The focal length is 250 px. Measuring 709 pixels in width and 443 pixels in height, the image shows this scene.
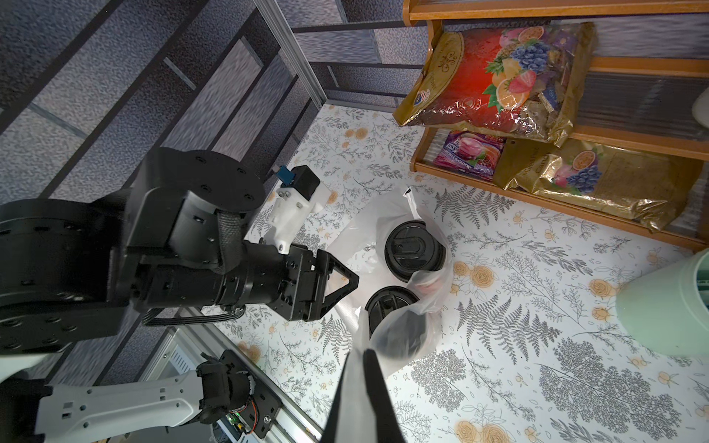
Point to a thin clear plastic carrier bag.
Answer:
[355,245]

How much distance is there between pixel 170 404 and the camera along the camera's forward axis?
0.376 metres

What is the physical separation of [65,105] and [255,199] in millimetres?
530

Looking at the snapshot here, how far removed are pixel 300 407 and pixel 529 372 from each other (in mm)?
422

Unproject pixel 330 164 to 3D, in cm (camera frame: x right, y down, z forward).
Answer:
(-8.0, -16.1, 72.1)

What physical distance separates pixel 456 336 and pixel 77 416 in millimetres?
533

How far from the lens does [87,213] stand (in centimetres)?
16.0

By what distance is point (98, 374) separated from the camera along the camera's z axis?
0.574 meters

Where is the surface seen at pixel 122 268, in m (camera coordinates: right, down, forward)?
(-0.147, 0.026, 0.154)

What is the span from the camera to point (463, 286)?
1.575 ft

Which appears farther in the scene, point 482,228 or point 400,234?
point 482,228

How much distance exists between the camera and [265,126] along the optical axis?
0.749 meters

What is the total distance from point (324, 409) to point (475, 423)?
271 millimetres

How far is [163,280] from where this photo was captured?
0.572 feet

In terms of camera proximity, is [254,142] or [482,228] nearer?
[482,228]

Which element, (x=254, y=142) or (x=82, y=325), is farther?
(x=254, y=142)

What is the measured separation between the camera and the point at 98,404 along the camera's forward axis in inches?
12.19

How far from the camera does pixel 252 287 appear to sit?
0.750 ft
